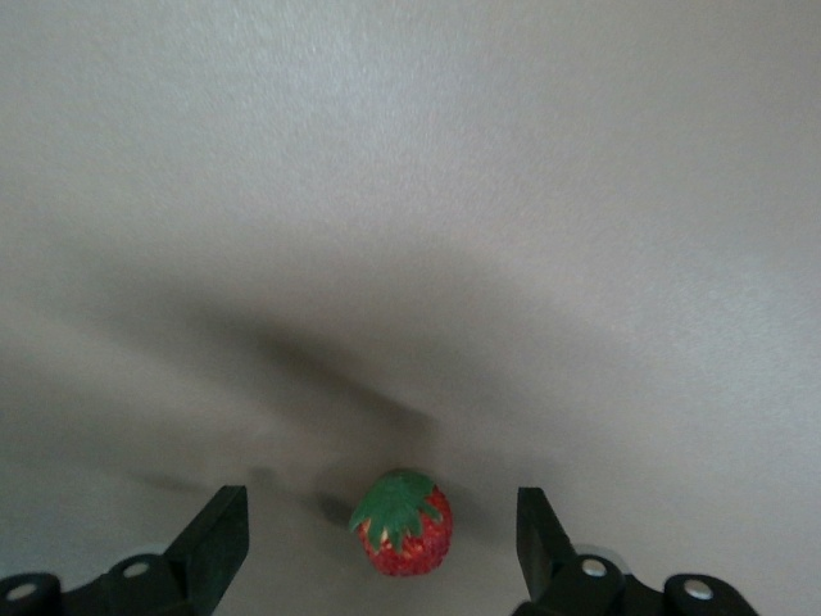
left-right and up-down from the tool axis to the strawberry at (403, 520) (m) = right: 0.007; down: 0.000
